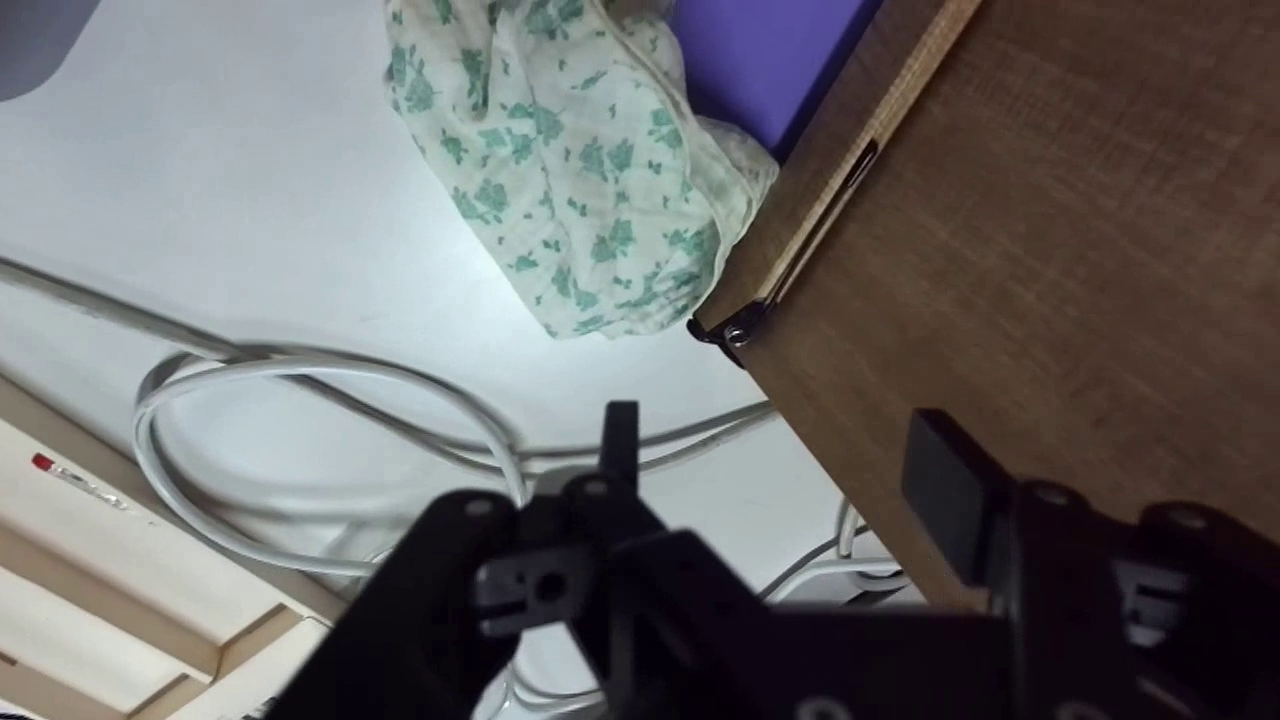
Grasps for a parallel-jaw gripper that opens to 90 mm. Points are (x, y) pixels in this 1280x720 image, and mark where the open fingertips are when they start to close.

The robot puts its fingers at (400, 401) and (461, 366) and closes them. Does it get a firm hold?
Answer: No

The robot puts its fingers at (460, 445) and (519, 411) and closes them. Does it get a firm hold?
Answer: Yes

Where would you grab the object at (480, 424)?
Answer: [[477, 448], [517, 423]]

